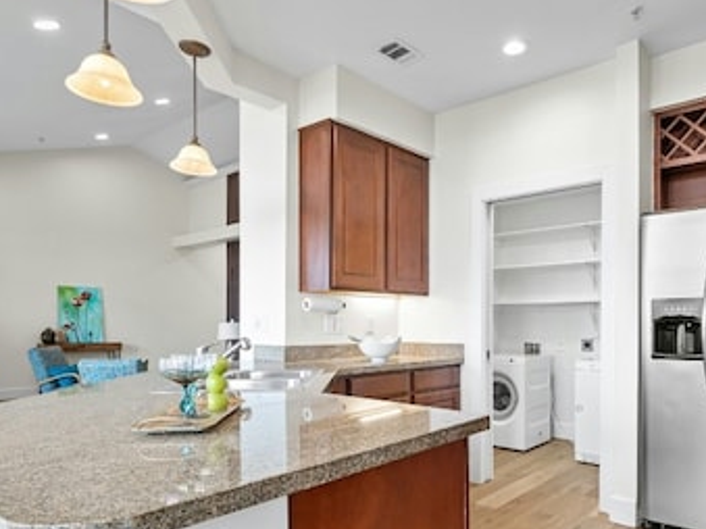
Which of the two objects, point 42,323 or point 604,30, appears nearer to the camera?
point 604,30

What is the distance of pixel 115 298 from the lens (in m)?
8.42

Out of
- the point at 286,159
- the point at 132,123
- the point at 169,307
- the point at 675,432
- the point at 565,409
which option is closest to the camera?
the point at 675,432

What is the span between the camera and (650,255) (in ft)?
8.93

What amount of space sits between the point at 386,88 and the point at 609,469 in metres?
2.93

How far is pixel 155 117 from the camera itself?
6813mm

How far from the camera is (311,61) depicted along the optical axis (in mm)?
3612

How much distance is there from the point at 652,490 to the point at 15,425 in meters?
2.82

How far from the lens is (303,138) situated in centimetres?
380

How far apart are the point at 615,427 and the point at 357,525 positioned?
2.38 metres

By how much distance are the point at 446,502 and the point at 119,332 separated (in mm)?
7977

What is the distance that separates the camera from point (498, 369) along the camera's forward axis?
4459mm

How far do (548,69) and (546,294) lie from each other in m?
2.12

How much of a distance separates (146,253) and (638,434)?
7.65 meters

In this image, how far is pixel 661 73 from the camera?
10.3ft

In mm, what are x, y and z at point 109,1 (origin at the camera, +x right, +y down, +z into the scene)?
(-1411, -1545, 3674)

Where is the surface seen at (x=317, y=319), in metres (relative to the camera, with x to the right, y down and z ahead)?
(-0.22, 0.41, 3.77)

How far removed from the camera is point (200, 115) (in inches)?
253

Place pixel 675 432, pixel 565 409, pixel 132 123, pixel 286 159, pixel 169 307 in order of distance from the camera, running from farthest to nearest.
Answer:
pixel 169 307, pixel 132 123, pixel 565 409, pixel 286 159, pixel 675 432

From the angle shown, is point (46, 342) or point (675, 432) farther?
point (46, 342)

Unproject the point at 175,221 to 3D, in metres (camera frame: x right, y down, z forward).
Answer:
(-2.67, -0.59, 8.97)

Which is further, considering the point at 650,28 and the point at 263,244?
the point at 263,244

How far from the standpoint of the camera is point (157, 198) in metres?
8.80
